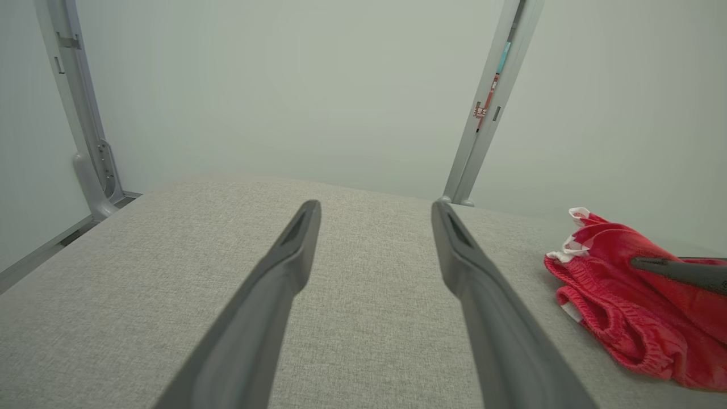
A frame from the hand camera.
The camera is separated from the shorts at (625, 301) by 24 cm.
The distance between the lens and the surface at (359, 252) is 31 cm.
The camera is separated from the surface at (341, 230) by 34 cm.
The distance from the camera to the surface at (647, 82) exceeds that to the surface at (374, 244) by 28 cm.
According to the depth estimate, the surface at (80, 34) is 62 cm from the camera.
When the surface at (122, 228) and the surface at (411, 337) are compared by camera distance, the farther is the surface at (122, 228).
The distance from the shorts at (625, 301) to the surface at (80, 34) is 110 cm.
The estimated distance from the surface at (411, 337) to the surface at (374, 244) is 12 cm.
